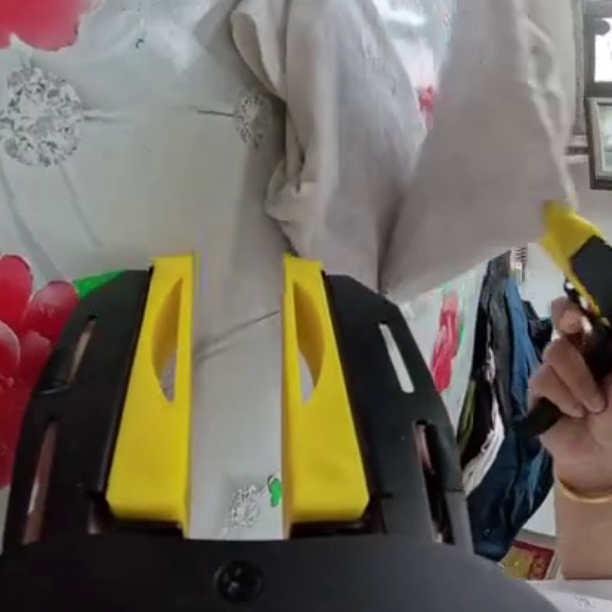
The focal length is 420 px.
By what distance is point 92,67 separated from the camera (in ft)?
0.39

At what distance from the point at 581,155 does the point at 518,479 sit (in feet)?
5.90

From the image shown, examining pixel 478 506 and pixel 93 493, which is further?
pixel 478 506

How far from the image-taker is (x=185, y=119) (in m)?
0.16

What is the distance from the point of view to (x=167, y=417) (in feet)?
0.25

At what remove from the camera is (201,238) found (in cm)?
18.2

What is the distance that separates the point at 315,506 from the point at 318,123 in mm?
188

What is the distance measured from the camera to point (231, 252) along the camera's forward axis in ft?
0.66

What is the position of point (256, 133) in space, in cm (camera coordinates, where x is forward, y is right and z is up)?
(20.3, -2.4, 8.9)

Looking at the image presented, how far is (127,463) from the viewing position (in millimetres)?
66

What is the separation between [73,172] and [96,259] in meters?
0.03

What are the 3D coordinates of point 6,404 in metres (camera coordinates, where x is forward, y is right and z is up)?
(0.112, -0.096, -0.035)

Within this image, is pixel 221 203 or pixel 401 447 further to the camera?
pixel 221 203

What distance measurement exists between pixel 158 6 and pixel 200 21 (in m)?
0.03

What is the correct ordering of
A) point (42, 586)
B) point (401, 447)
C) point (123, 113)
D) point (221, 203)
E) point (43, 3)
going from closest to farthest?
1. point (42, 586)
2. point (401, 447)
3. point (43, 3)
4. point (123, 113)
5. point (221, 203)

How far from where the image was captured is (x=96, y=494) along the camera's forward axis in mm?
61

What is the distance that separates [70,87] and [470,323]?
896 millimetres

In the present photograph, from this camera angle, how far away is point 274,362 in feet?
0.81

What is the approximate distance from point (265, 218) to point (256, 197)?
0.045 feet

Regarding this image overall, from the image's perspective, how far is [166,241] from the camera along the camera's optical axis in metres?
0.17

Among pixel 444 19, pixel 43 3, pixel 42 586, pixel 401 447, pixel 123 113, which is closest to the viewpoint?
pixel 42 586

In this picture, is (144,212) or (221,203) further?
(221,203)

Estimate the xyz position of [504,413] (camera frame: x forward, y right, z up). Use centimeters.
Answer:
(102.2, 52.3, -28.5)
